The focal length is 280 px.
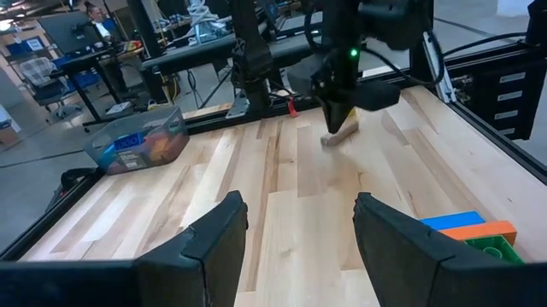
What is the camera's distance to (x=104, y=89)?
4437 millimetres

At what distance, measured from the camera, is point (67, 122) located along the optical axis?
4763mm

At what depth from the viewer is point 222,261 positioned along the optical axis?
0.235ft

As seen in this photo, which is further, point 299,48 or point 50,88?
point 50,88

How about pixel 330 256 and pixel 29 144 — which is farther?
pixel 29 144

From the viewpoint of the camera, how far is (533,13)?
52.9cm

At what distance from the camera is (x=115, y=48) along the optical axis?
3.97 metres

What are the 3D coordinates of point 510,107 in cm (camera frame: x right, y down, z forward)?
(50.1, -10.3, 58.4)

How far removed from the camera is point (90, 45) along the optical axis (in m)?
3.65

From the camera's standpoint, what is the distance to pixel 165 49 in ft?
3.61

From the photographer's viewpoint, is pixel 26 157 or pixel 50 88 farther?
pixel 50 88

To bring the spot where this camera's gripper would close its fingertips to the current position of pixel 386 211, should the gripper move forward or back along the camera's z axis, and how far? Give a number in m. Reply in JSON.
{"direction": "back", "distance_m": 0.023}

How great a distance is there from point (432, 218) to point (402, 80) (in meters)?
0.40

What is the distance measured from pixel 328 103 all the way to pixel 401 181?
15.8cm

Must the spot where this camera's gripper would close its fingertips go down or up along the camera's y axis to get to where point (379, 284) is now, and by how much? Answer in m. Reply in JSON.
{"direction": "down", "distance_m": 0.020}

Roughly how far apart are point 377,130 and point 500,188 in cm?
20.5

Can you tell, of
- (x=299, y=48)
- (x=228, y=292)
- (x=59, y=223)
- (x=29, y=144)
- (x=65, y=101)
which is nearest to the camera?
(x=228, y=292)

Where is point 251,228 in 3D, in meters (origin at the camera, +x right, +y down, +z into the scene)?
(-0.031, 0.094, 0.358)

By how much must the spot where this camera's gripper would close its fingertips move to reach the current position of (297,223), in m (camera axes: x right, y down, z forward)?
(0.016, 0.065, 0.235)

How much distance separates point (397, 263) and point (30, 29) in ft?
18.62

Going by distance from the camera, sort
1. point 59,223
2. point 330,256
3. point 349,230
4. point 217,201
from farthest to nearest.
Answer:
point 59,223 → point 217,201 → point 349,230 → point 330,256

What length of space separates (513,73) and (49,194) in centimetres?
338.5

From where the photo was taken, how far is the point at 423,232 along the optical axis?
7.2 centimetres

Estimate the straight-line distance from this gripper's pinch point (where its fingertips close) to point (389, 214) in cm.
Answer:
3.5

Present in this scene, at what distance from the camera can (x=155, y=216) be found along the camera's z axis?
438 millimetres

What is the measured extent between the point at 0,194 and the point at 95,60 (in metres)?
1.99

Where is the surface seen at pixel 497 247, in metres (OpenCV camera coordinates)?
(0.191, 0.079, 0.237)
